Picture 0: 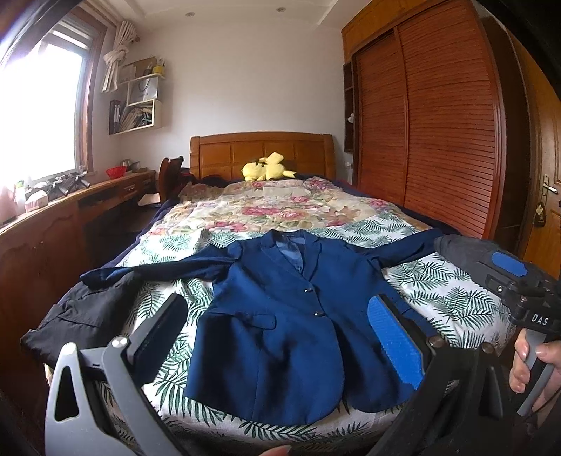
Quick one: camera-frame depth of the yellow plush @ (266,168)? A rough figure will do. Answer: 1884 mm
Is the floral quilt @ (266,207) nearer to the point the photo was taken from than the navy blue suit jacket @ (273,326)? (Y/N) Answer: N
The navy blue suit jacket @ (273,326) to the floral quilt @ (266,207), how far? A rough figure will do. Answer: 1002 mm
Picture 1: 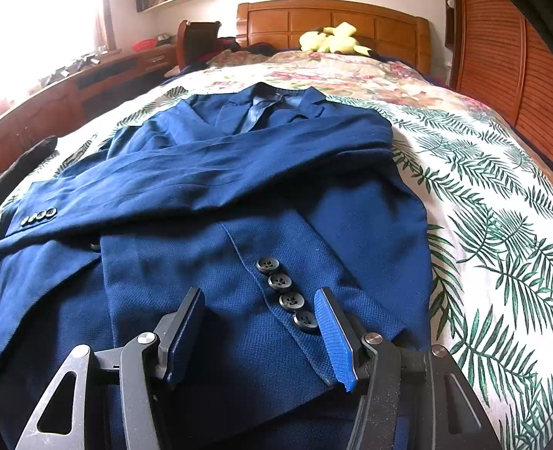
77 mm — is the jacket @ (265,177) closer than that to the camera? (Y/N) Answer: N
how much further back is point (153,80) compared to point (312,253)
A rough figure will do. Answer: 1116 mm
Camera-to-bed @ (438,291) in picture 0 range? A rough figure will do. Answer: 452 mm
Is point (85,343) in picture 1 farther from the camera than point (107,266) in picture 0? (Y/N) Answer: N
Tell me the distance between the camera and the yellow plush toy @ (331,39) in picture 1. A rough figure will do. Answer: 1150 mm
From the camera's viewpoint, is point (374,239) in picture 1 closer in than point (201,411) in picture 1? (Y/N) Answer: N
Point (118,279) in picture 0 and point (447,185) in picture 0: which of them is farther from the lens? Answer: point (447,185) in picture 0
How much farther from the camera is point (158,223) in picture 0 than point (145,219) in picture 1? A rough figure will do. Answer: 875 mm
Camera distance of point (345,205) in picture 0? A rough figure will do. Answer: 1198 mm
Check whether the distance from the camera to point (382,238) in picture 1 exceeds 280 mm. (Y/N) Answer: N
